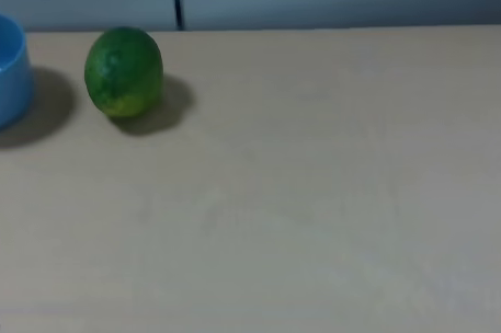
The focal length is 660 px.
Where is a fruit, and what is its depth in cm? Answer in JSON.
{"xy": [124, 75], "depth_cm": 52.6}
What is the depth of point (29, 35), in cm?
64.6
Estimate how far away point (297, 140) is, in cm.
54.8
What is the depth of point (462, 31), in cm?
64.6
